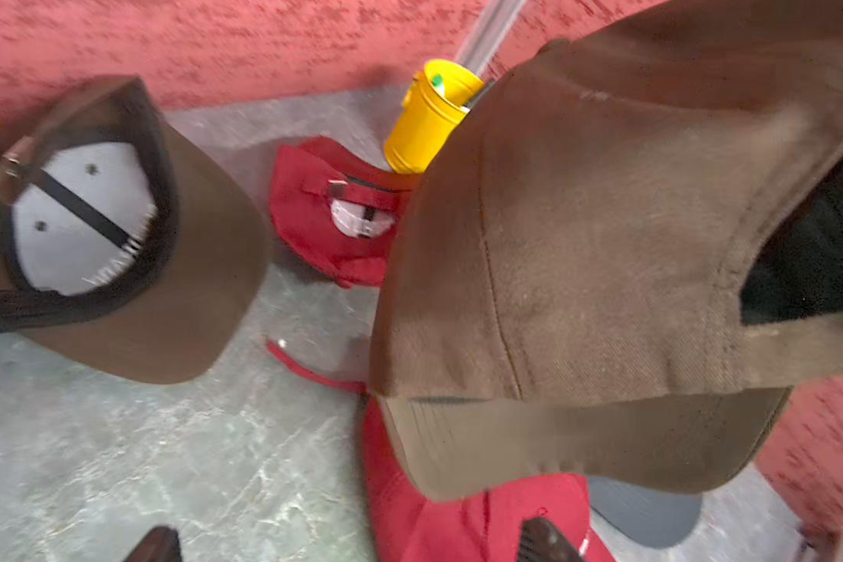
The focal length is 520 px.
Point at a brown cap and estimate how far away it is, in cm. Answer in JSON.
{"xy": [65, 228], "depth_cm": 43.4}
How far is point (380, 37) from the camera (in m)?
0.676
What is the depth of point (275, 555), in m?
0.358
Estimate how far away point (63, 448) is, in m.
0.345
